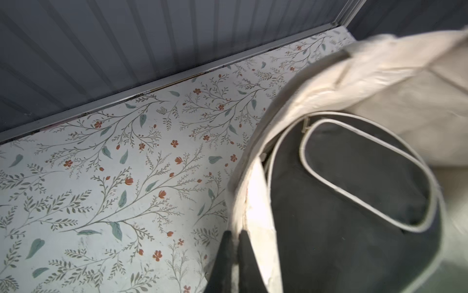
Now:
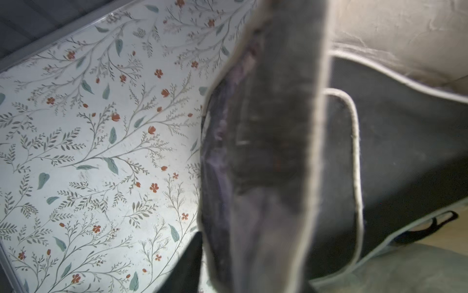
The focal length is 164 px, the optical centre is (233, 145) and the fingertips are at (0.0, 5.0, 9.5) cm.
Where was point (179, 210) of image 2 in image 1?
[180, 282]
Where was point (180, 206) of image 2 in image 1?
[182, 277]
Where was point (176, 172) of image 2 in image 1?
[181, 238]
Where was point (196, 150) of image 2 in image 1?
[203, 215]
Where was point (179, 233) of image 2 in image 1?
out of view
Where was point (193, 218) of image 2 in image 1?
[195, 292]
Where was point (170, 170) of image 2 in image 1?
[176, 235]
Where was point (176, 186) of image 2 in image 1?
[180, 254]
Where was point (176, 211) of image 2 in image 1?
[177, 283]
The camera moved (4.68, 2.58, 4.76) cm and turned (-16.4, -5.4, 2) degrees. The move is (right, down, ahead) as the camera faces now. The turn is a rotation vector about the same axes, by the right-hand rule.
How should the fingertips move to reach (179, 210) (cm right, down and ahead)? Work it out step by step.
Match in image 1: (180, 282)
Lens distortion: small
Corrected for the turn = (180, 282) rotated by (16.4, 5.4, -2) degrees = (207, 215)
Disparity in x = 207 − 179 = 28 px
Pixels from centre = 207 − 233 = -26 px
Depth = (focal length × move right − pixels from centre × move ahead) / disparity = (164 × 4.68 − (-26) × 4.76) / 28 = (767.52 − (-123.76)) / 28 = 891.28 / 28 = 31.8 cm
Right of the camera ≈ -10.7 cm
Down from the camera ≈ 11.7 cm
From the fingertips = (right, down, depth) − fingertips = (-10.7, 11.7, 31.8) − (0.0, 5.0, 9.5) = (-10.7, 6.7, 22.3) cm
Between the fingers? no
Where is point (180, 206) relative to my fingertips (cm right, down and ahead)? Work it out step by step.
Match in image 1: (182, 277)
Lens distortion: small
Corrected for the turn = (182, 277) rotated by (16.4, 5.4, -2) degrees = (208, 212)
Disparity in x = 208 − 180 = 28 px
Pixels from centre = 208 − 233 = -25 px
Depth = (focal length × move right − pixels from centre × move ahead) / disparity = (164 × 4.68 − (-25) × 4.76) / 28 = (767.52 − (-119)) / 28 = 886.52 / 28 = 31.7 cm
Right of the camera ≈ -10.3 cm
Down from the camera ≈ 11.0 cm
From the fingertips = (right, down, depth) − fingertips = (-10.3, 11.0, 31.7) − (0.0, 5.0, 9.5) = (-10.3, 6.0, 22.2) cm
Between the fingers? no
